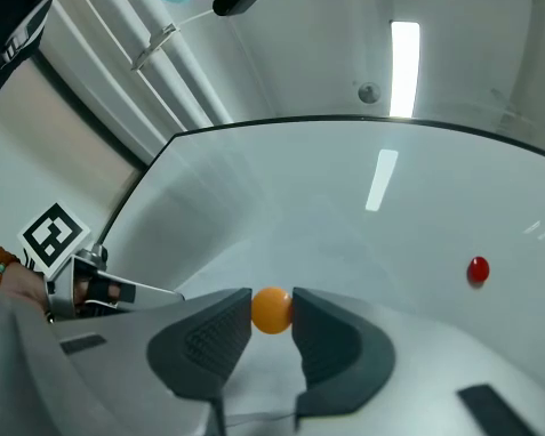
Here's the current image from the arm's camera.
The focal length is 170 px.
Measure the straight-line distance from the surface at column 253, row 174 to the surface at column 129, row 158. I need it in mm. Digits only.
1253

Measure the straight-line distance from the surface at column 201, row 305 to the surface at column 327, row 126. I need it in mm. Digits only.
355

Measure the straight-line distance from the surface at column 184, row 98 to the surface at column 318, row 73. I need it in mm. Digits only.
1498

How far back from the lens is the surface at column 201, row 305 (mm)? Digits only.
77

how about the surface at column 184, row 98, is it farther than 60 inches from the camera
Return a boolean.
False

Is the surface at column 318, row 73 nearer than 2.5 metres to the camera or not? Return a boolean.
True

